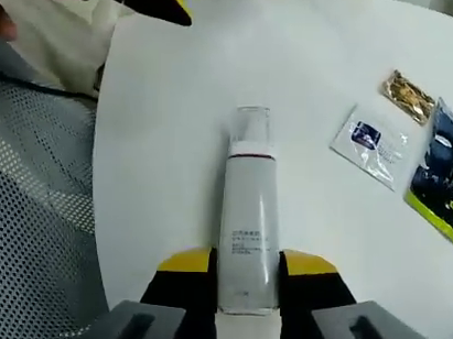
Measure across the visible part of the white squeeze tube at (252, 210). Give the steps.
Real size: about 2.7 cm
Edges: (223, 210), (277, 210)
Size in the image = 277 - 223 = 54 px
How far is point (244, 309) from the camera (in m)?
0.082
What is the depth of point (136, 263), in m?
0.120
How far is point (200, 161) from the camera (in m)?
0.162
